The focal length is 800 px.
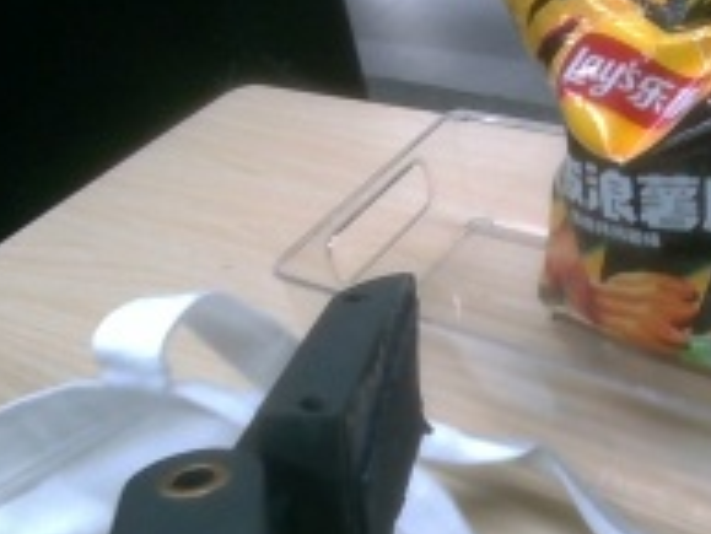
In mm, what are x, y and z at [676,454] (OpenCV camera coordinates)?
(139, 82, 329)

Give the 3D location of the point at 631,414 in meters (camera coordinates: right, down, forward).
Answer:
(0.127, 0.068, 0.353)

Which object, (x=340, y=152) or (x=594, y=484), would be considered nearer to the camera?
(x=594, y=484)

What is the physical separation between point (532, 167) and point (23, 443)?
304mm

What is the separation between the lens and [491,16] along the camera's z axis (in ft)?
7.605

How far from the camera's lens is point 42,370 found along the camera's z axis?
50.0 centimetres

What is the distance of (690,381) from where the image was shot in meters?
0.355

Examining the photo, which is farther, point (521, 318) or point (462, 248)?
point (462, 248)

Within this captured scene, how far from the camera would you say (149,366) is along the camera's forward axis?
0.240 m

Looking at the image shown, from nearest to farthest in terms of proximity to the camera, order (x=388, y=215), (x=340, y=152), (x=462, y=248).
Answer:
(x=462, y=248)
(x=388, y=215)
(x=340, y=152)

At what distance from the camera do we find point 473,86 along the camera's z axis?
2019mm

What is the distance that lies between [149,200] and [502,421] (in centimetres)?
35.1

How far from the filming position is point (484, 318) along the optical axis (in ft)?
1.408

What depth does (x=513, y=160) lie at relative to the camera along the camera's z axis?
476mm

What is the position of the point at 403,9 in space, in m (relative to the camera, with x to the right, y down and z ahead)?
(0.157, -0.800, 2.521)

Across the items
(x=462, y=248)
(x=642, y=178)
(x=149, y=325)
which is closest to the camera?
(x=149, y=325)

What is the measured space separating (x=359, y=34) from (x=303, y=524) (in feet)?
8.045

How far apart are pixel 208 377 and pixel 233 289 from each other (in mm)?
74

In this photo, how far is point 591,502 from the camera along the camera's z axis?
31.0 cm

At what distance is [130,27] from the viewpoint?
4.918ft

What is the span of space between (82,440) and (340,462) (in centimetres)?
24.2

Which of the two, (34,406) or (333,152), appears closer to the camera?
(34,406)

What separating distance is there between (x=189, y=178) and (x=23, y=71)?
0.881 m
